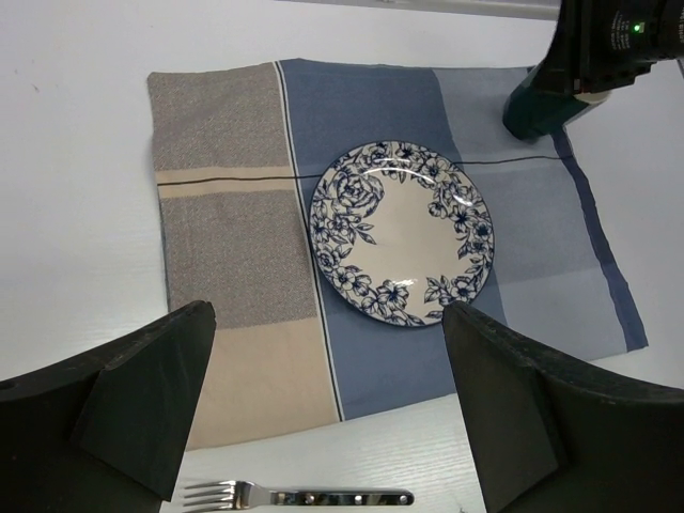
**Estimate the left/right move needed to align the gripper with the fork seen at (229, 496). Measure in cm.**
left: 9.8

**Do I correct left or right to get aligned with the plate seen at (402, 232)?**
right

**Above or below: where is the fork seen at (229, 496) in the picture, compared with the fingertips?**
below

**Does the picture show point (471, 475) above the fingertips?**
no

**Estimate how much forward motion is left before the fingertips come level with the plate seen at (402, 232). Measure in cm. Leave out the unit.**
24.1

